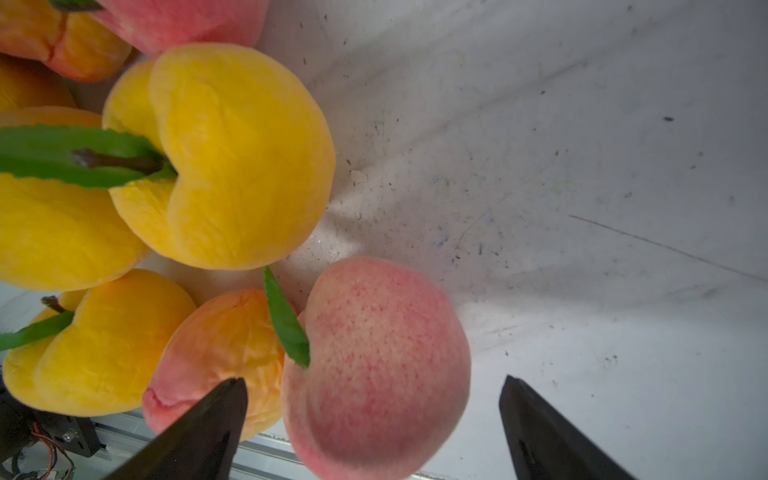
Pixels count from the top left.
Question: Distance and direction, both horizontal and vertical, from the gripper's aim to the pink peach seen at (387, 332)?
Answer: Right 0.1 inches, up 1.1 inches.

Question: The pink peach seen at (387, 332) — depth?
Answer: 3.2 inches.

